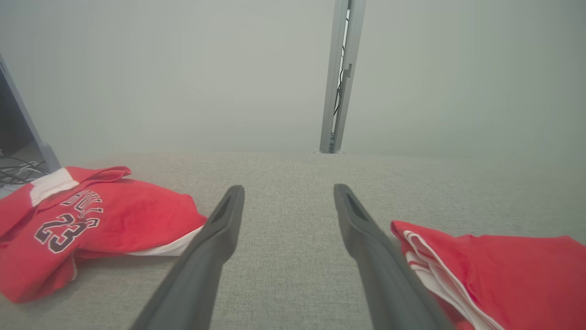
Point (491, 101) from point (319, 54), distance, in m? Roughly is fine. Roughly 0.52 metres in a straight line.
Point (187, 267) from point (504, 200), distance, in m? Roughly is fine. Roughly 0.40 metres in a straight line.
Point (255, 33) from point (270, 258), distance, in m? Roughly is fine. Roughly 0.55 metres in a straight line.
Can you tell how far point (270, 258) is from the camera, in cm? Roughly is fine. Roughly 21 centimetres.
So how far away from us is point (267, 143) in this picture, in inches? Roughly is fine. 27 inches.
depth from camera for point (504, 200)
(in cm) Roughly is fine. Its depth is about 30 centimetres.
